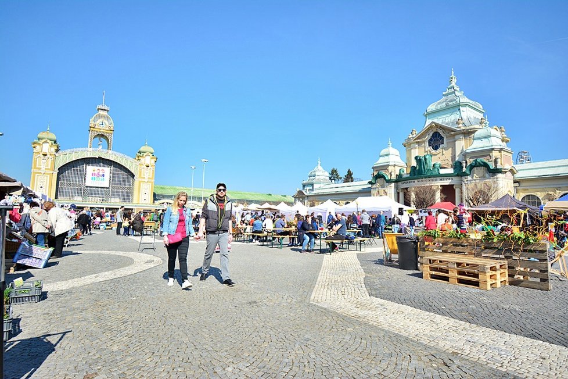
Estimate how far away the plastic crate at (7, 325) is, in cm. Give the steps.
Opposite edges: (8, 305), (8, 340)
Physical size: about 38.1 cm
Size in pixels = 340 - 305 = 35 px
Focal length: about 340 px
Depth = focal length * physical size / size in pixels = 340 * 38.1 / 35 = 370.1 cm
